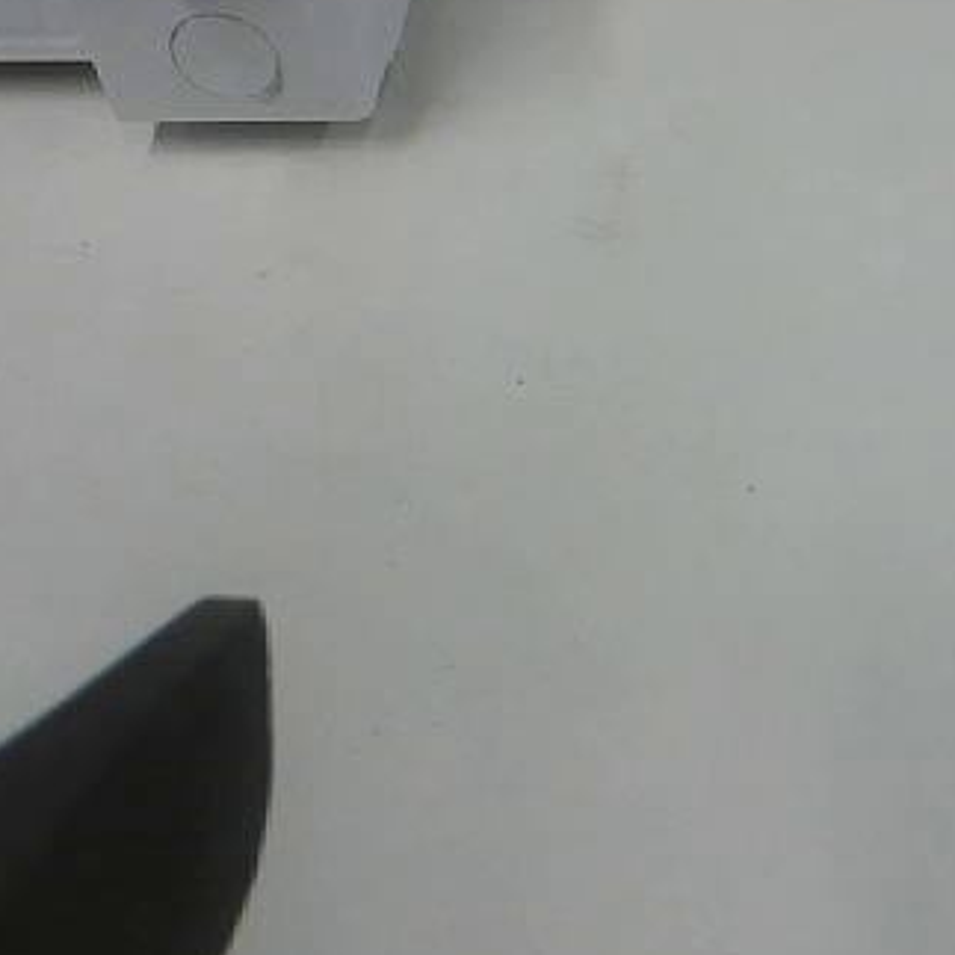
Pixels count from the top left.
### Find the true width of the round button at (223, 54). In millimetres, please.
34 mm.

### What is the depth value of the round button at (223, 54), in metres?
0.493 m.

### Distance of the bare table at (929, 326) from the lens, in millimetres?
459 mm.

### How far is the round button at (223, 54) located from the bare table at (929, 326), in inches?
9.8 in.

